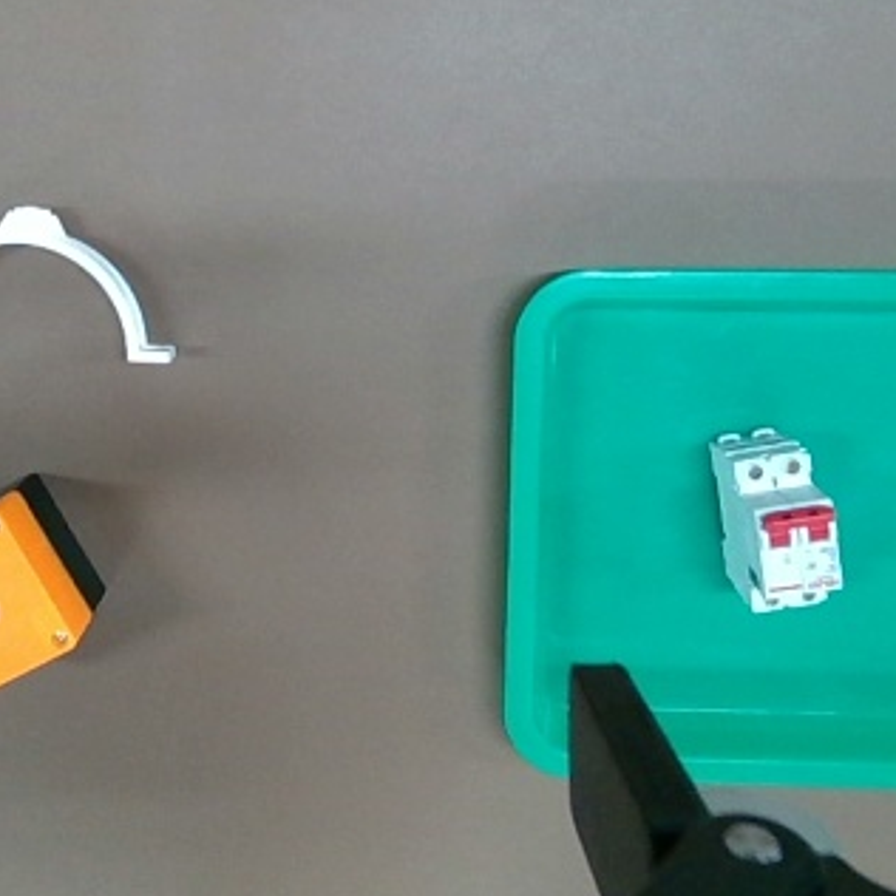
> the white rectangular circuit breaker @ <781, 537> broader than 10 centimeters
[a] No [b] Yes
a
